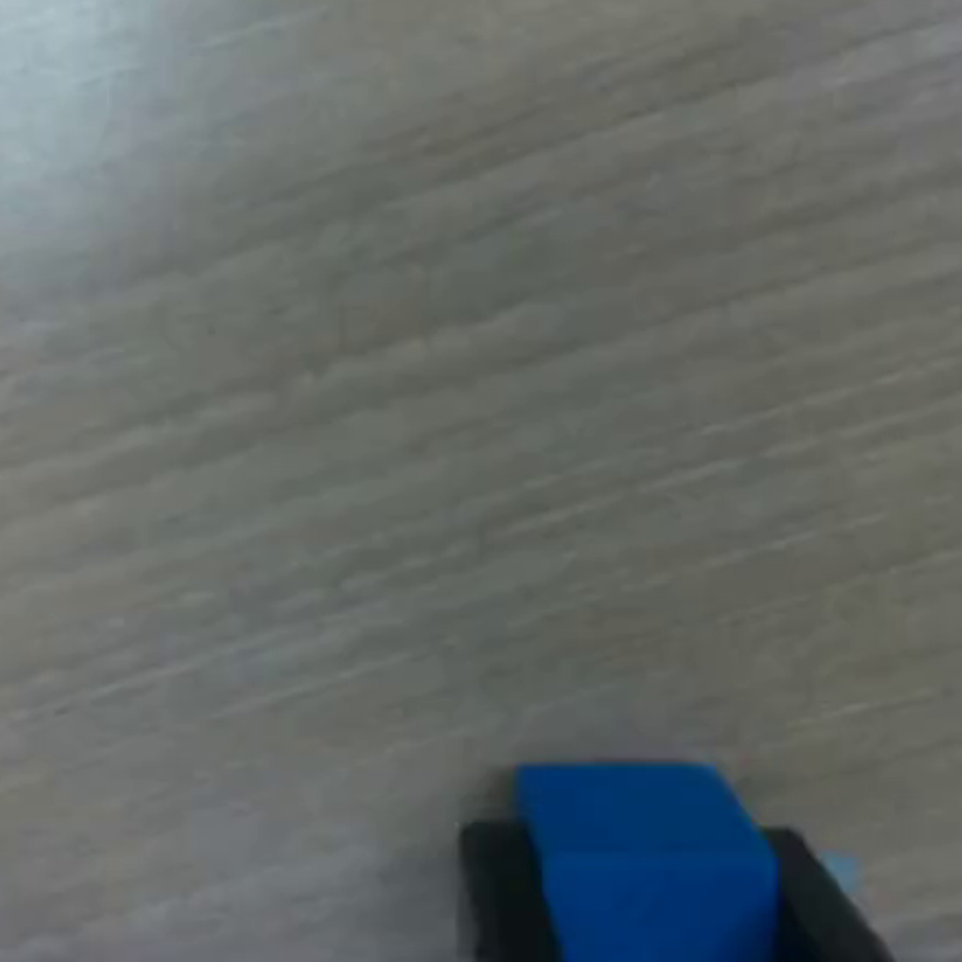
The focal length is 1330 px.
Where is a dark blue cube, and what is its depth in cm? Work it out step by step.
Pixel: (660, 873)
Edges: (538, 862), (775, 862)
Apparent span = 775 - 538 = 237 px
True span ≈ 2.5 cm
Distance = focal length × true span / apparent span = 1330 × 2.5 / 237 = 14.0 cm
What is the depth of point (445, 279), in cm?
16.1
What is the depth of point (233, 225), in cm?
16.2
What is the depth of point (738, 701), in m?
0.165
